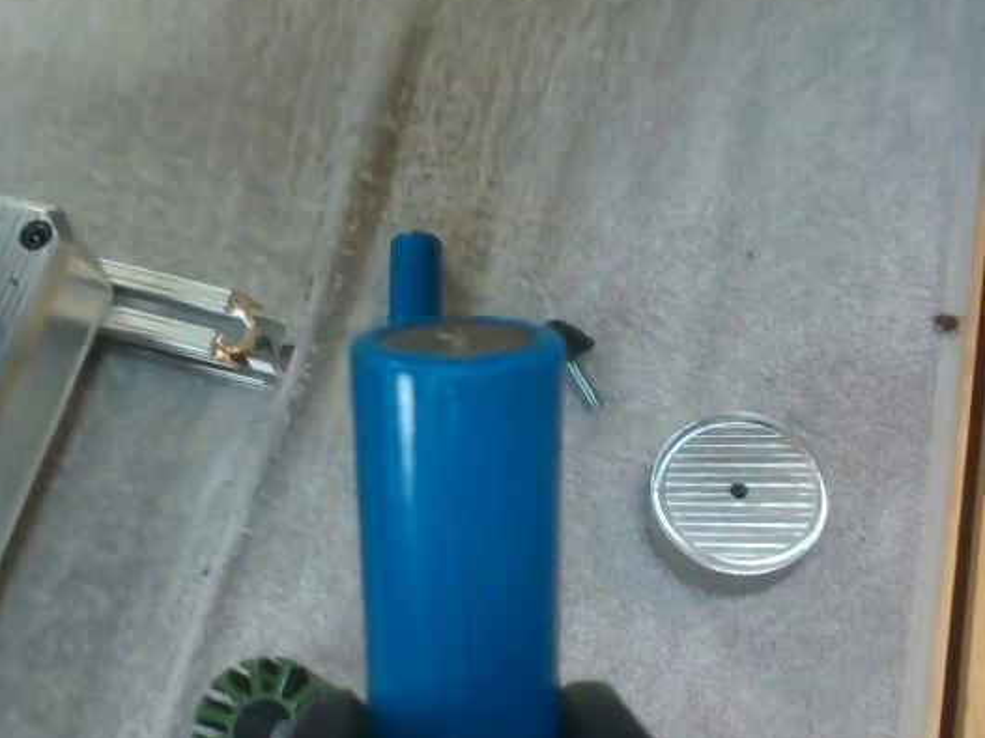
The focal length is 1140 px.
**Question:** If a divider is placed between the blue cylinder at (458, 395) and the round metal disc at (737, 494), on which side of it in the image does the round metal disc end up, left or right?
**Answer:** right

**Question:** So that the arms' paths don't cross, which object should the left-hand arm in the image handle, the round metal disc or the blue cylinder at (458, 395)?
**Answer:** the blue cylinder

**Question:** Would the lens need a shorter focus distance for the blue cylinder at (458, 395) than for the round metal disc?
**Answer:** yes

